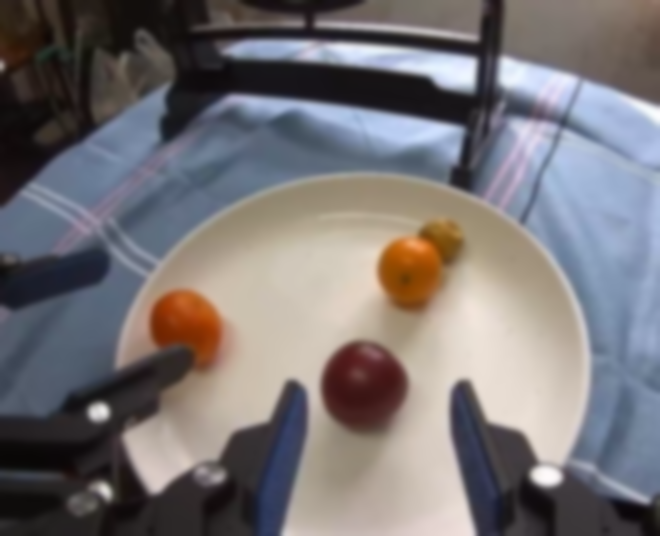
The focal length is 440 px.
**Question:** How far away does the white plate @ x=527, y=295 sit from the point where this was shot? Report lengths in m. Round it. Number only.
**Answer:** 0.24

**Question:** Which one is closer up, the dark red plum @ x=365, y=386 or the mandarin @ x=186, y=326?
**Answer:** dark red plum

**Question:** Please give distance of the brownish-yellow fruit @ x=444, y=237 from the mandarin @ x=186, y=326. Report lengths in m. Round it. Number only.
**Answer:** 0.16

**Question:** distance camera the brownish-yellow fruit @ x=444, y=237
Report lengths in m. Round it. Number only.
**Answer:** 0.26

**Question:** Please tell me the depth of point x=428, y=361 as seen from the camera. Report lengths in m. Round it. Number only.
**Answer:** 0.23

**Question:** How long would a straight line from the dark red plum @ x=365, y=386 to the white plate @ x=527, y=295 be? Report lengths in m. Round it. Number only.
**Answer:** 0.12

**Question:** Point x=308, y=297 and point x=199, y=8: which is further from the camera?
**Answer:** point x=199, y=8

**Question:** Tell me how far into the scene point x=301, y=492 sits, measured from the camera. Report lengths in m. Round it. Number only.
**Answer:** 0.19

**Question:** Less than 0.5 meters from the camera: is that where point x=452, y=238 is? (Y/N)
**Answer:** Y

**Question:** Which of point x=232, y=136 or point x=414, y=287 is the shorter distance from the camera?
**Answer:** point x=414, y=287

